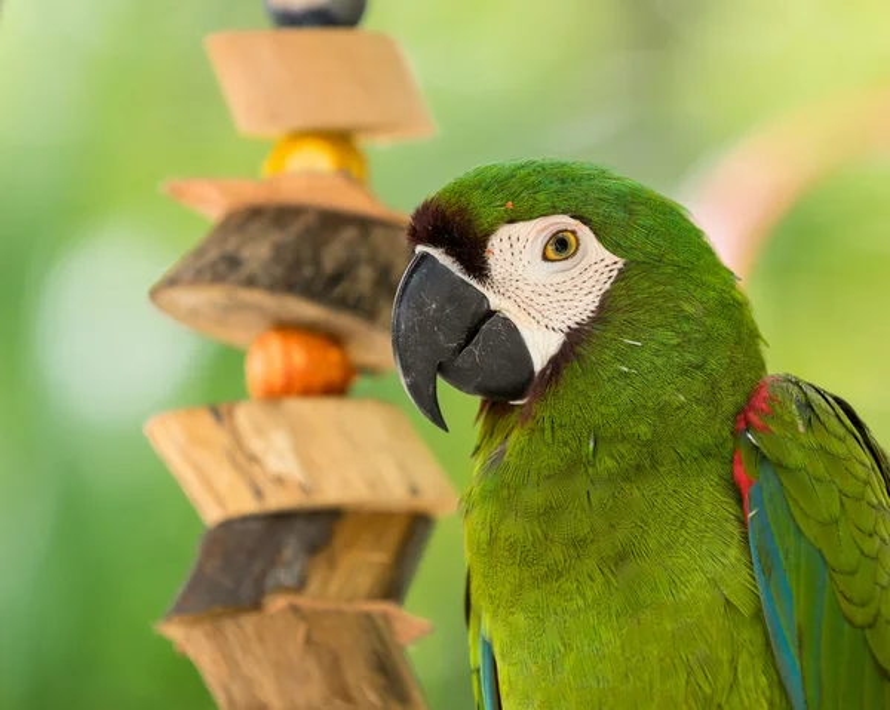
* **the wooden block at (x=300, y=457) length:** 75 mm
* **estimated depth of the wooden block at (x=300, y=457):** 447 mm
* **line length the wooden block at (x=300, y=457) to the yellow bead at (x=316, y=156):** 89 mm
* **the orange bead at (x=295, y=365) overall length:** 30 mm
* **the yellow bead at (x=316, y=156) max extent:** 27 mm
